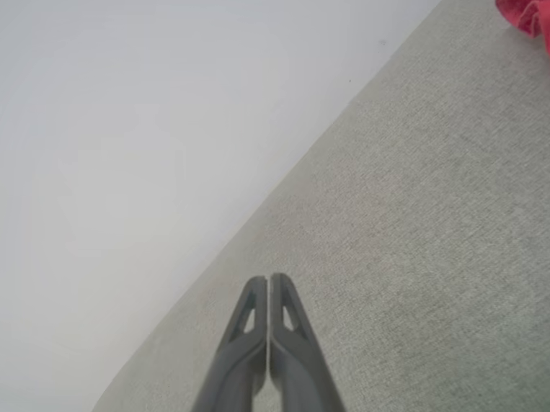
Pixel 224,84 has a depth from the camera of 53.0 cm.
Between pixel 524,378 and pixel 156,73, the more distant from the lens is pixel 156,73.
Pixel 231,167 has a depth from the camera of 58.6 cm.
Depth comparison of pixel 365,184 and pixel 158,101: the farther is pixel 158,101.
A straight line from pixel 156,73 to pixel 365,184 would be 37.9 cm long.
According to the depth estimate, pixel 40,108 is 48.0 cm from the camera.
